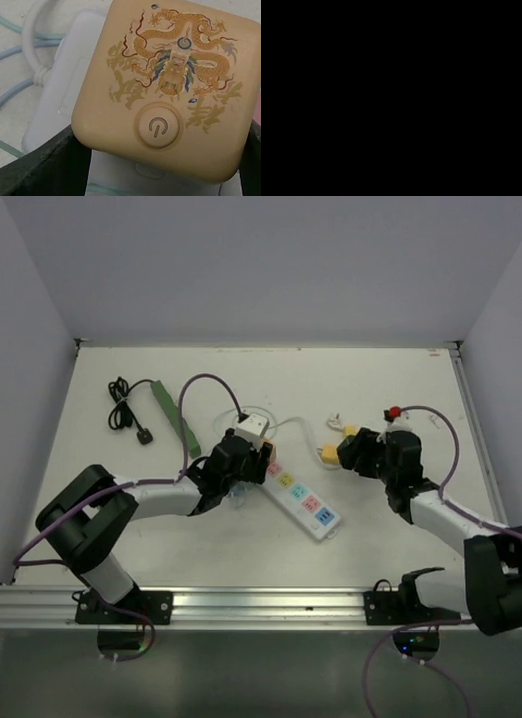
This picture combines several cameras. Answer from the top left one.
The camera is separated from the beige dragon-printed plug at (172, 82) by 11.1 cm.
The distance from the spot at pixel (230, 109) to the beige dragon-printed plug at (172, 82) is 2.0 cm.
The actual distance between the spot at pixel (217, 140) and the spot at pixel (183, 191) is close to 6.4 cm.
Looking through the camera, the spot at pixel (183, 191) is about 16.6 cm away.
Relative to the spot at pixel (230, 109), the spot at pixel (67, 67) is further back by 6.5 cm.
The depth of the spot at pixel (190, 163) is 11.0 cm.
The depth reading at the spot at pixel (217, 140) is 10.9 cm.
